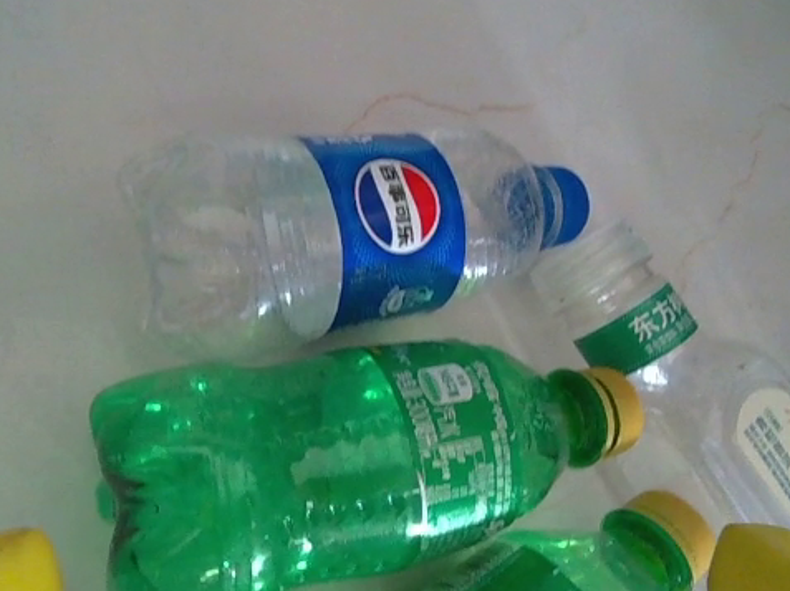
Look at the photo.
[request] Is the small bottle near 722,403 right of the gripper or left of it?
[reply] Right
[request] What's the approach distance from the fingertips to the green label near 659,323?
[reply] 12.6 cm
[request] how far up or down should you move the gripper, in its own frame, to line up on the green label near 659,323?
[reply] Down 2.3 cm
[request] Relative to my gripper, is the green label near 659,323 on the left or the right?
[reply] Right
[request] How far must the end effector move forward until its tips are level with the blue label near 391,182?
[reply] 10.6 cm
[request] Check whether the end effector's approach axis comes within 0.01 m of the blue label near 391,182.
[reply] No
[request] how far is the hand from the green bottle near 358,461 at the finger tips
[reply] 5.7 cm
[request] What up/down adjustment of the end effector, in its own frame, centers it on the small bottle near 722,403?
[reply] Down 4.2 cm
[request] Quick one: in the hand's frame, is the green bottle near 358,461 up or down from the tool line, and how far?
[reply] Down 2.3 cm
